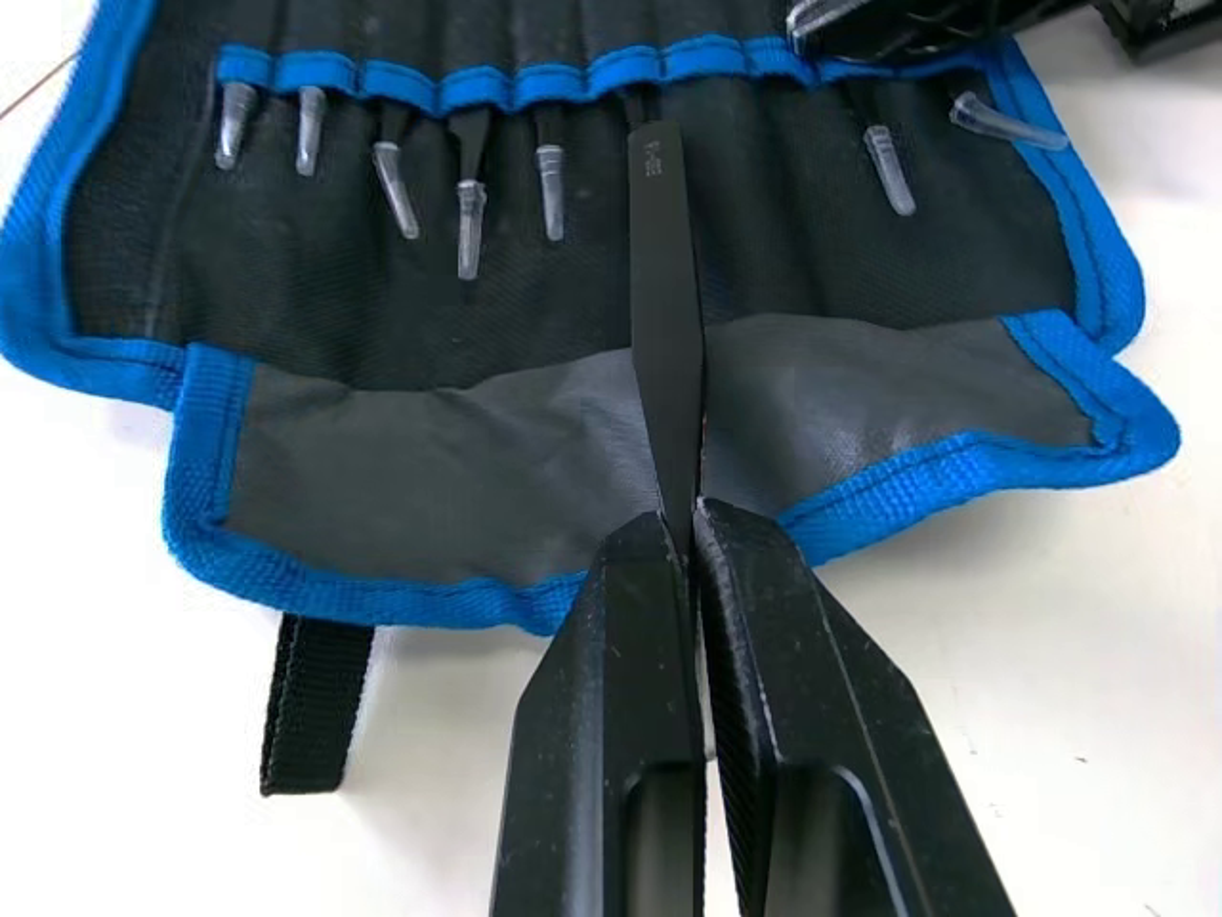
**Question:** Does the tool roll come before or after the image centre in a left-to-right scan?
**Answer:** before

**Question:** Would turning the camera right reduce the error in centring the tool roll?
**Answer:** no

